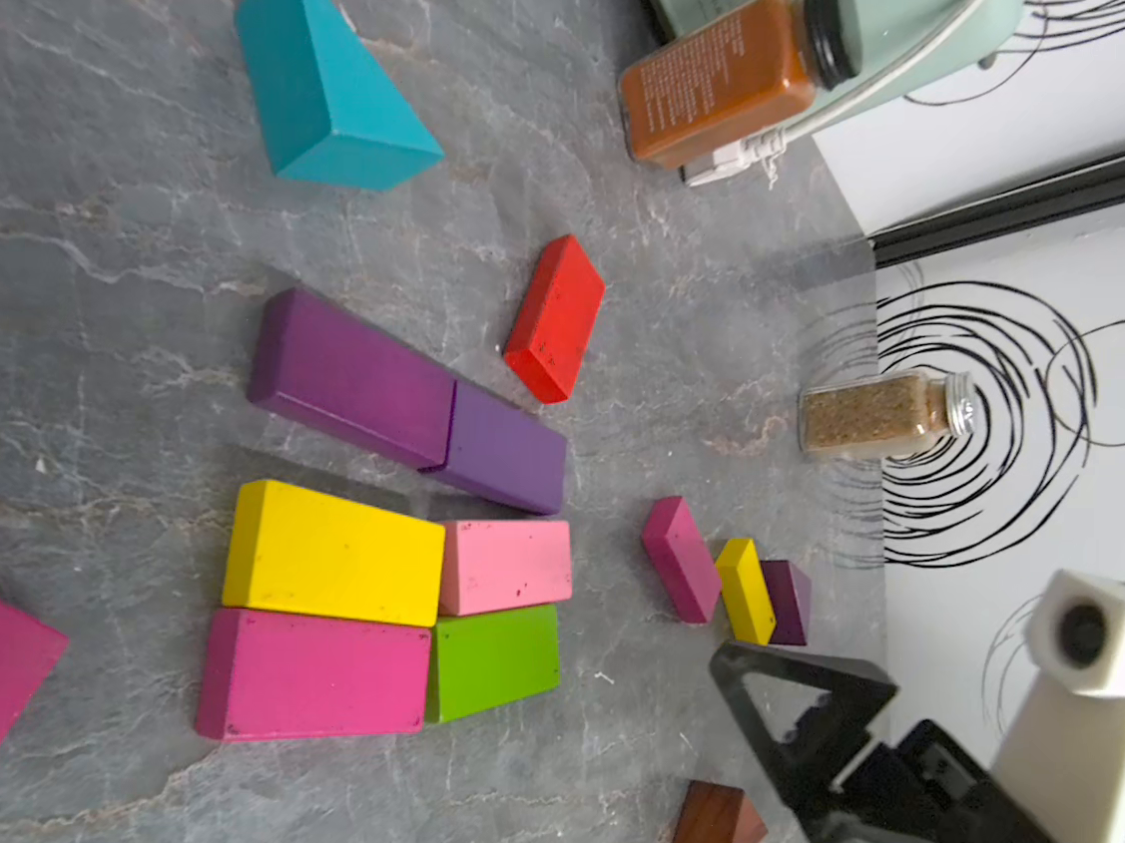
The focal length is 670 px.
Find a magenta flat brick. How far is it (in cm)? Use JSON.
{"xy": [310, 671], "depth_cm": 17.1}
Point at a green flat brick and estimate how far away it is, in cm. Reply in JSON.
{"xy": [493, 659], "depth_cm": 22.4}
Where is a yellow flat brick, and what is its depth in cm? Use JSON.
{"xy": [333, 552], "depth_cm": 17.9}
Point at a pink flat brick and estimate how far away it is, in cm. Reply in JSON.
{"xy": [505, 567], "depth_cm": 23.1}
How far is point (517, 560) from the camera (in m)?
0.236
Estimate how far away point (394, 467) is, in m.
0.215
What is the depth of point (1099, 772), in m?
0.197
